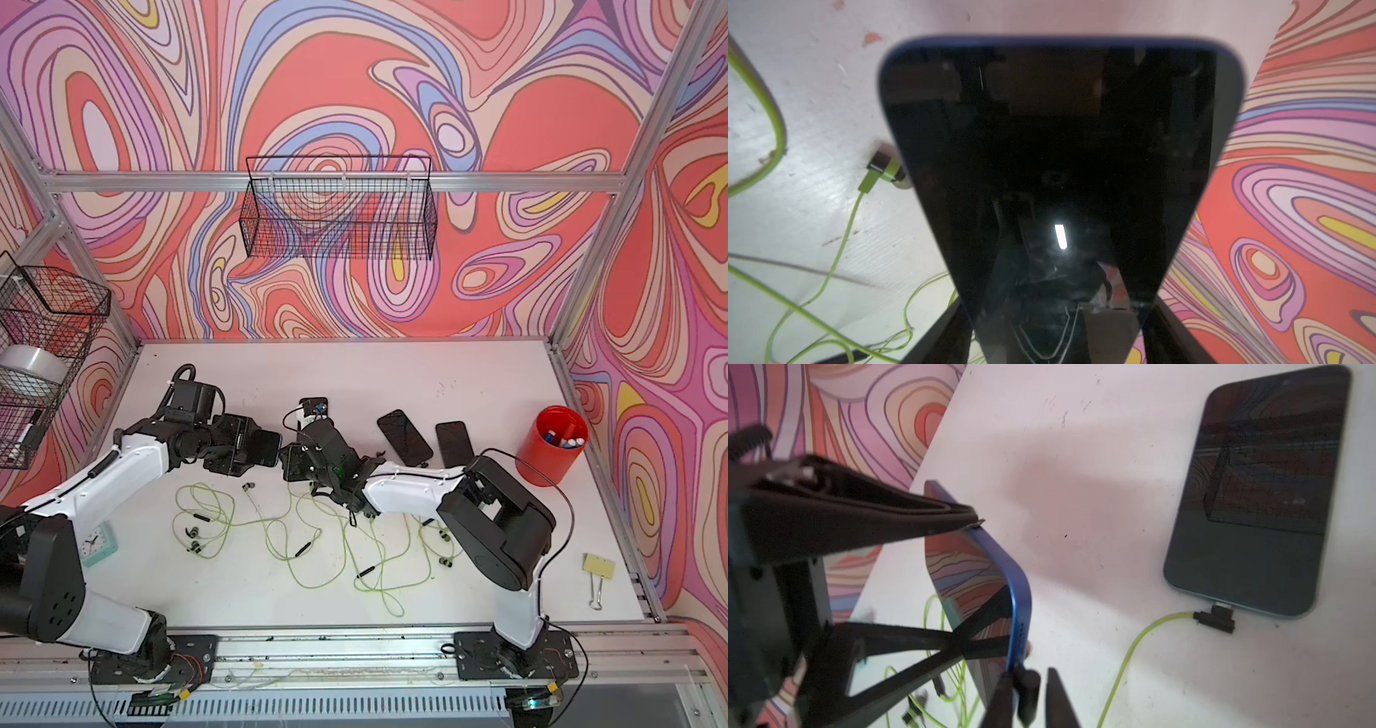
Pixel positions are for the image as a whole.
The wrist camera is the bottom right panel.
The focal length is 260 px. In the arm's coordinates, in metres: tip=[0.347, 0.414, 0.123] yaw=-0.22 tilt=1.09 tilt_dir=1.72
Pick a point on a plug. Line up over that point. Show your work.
Plug: at (1028, 698)
Where the gripper would land: (1032, 683)
Error right in the picture ≈ 0.000 m
Error up in the picture ≈ -0.004 m
Picture right, in the arm's axes = (cos(yaw), sin(yaw)) = (cos(-0.22), sin(-0.22)) = (0.976, -0.218)
Picture up, in the arm's axes = (-sin(yaw), cos(yaw)) = (0.218, 0.976)
Move = error right · picture right + error up · picture up = 0.000 · (0.976, -0.218) + (-0.004) · (0.218, 0.976) = (-0.001, -0.004) m
New position = tip + move = (0.347, 0.414) + (-0.001, -0.004) = (0.346, 0.410) m
Length of the move = √((-0.001)² + (-0.004)²) = 0.004 m
Already lined up (within 0.02 m)? 0.004 < 0.02, so yes
